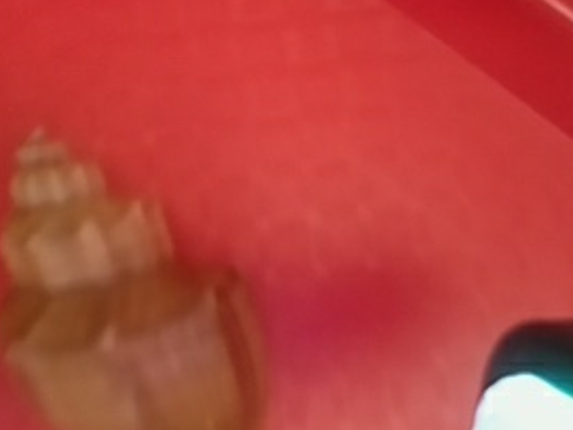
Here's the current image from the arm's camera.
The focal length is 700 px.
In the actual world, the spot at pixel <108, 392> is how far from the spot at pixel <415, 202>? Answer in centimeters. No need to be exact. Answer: 6
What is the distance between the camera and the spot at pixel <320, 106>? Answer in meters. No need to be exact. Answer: 0.12
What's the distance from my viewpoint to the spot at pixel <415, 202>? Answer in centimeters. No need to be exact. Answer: 12
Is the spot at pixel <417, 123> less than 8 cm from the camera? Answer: Nope
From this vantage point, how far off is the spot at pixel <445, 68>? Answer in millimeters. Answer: 120
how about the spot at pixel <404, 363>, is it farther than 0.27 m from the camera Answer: Nope
